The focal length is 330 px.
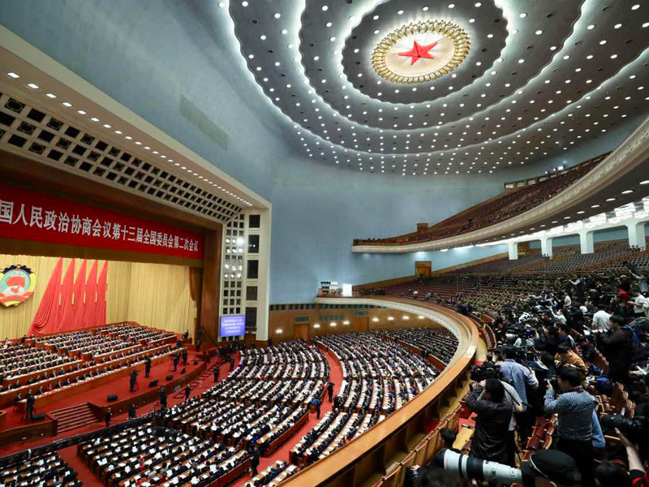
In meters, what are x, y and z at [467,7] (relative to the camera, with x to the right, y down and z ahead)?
(4.17, -6.89, 9.82)

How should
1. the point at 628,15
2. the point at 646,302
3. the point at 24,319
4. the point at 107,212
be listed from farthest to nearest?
1. the point at 24,319
2. the point at 107,212
3. the point at 628,15
4. the point at 646,302

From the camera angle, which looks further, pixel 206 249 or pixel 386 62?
pixel 206 249

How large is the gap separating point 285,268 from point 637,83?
19076mm

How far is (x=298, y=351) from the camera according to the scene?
17564 mm

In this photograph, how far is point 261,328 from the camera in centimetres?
1889

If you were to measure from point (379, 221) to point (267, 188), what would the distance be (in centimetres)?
1006

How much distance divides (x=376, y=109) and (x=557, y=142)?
11839mm

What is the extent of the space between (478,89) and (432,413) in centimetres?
1439

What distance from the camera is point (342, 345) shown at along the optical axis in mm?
18130

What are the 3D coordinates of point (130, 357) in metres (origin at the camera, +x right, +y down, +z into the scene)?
(-8.48, 4.96, 14.23)

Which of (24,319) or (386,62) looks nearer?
(386,62)

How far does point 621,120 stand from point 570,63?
7854 mm

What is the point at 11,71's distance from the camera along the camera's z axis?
264 inches

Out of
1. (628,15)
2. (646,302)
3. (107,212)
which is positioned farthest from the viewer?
(107,212)

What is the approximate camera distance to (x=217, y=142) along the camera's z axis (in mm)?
13628

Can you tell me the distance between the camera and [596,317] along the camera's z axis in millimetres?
5010

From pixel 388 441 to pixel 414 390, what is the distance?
26.3ft

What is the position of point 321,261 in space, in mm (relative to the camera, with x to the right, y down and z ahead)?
(-235, 1311, 24019)

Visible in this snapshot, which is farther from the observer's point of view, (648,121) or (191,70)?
(191,70)

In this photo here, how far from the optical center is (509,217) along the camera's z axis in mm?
15240

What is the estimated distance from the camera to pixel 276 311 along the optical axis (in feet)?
69.7

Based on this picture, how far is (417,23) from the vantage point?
35.3ft
